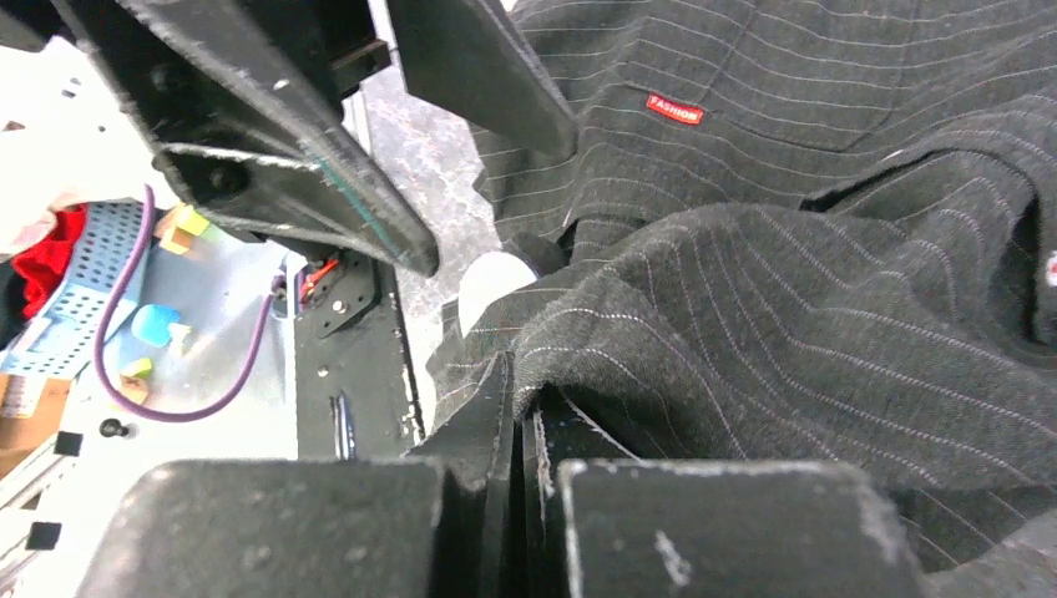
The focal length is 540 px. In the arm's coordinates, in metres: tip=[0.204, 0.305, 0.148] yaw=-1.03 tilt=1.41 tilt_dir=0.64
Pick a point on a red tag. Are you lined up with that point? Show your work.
Red tag: at (681, 112)
Going straight down, the gripper lands at: (677, 457)
Offset right in the image ≈ 0.045 m
Offset up in the image ≈ 0.129 m
Image right, in the arm's axes = (cos(yaw), sin(yaw)) = (cos(-1.03), sin(-1.03)) = (0.515, -0.857)
Image up, in the arm's axes = (-sin(yaw), cos(yaw)) = (0.857, 0.515)
Move = offset right × image right + offset up × image up = 0.045 × (0.515, -0.857) + 0.129 × (0.857, 0.515) = (0.134, 0.028) m
Target = tip + move = (0.204, 0.305) + (0.134, 0.028) = (0.338, 0.333) m
Length of the move = √(0.134² + 0.028²) = 0.137 m
Lined up (within 0.02 m)? 0.137 ≥ 0.02, so no
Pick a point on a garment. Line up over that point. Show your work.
Garment: at (794, 310)
Going straight down, the gripper lands at: (677, 457)
Offset right in the image ≈ 0.068 m
Offset up in the image ≈ 0.016 m
Image right, in the arm's axes = (cos(yaw), sin(yaw)) = (cos(-1.03), sin(-1.03)) = (0.515, -0.857)
Image up, in the arm's axes = (-sin(yaw), cos(yaw)) = (0.857, 0.515)
Move = offset right × image right + offset up × image up = 0.068 × (0.515, -0.857) + 0.016 × (0.857, 0.515) = (0.049, -0.050) m
Target = tip + move = (0.204, 0.305) + (0.049, -0.050) = (0.253, 0.255) m
Length of the move = √(0.049² + (-0.050)²) = 0.070 m
Lined up already (within 0.02 m)? 0.070 ≥ 0.02, so no
